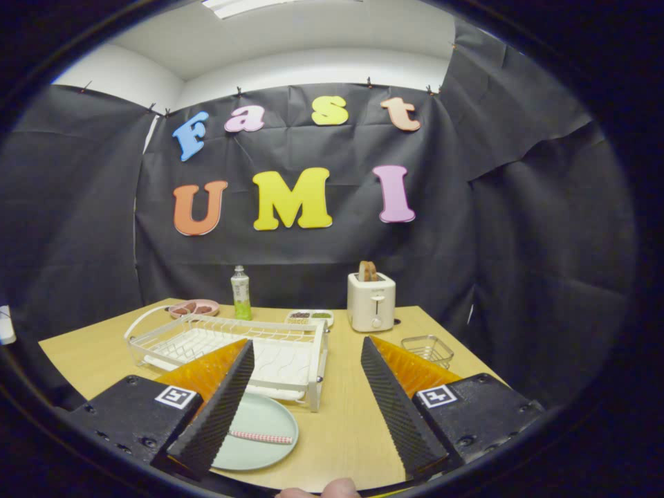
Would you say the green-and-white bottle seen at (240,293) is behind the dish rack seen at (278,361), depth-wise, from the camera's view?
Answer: yes
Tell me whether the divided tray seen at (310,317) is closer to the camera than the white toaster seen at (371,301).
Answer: no
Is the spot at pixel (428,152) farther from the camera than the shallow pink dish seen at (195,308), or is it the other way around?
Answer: the spot at pixel (428,152)
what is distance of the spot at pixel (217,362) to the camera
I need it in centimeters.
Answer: 9.4cm
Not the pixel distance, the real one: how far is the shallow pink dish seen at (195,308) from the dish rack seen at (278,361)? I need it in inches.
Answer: 20.4in
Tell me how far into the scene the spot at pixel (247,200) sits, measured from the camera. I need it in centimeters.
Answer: 89.5cm
